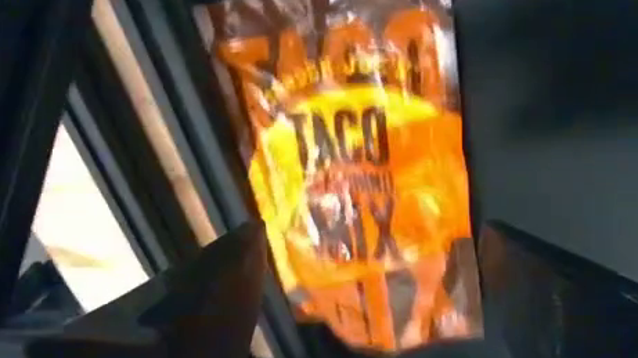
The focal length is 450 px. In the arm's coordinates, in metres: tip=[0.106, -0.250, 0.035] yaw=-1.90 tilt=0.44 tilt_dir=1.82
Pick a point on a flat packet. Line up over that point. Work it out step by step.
Flat packet: at (350, 176)
Going straight down, the gripper lands at: (416, 145)
Error right in the picture ≈ -0.022 m
Error up in the picture ≈ -0.016 m
Picture right, in the arm's axes = (cos(yaw), sin(yaw)) = (cos(-1.90), sin(-1.90)) = (-0.323, -0.946)
Picture up, in the arm's axes = (-sin(yaw), cos(yaw)) = (0.946, -0.323)
Move = error right * picture right + error up * picture up = -0.022 * (-0.323, -0.946) + (-0.016) * (0.946, -0.323) = (-0.008, 0.026) m
Goal = tip + move = (0.106, -0.250) + (-0.008, 0.026) = (0.098, -0.224) m
Distance to move = sqrt((-0.008)^2 + 0.026^2) = 0.027 m
Already lined up (within 0.02 m)? 0.027 >= 0.02, so no
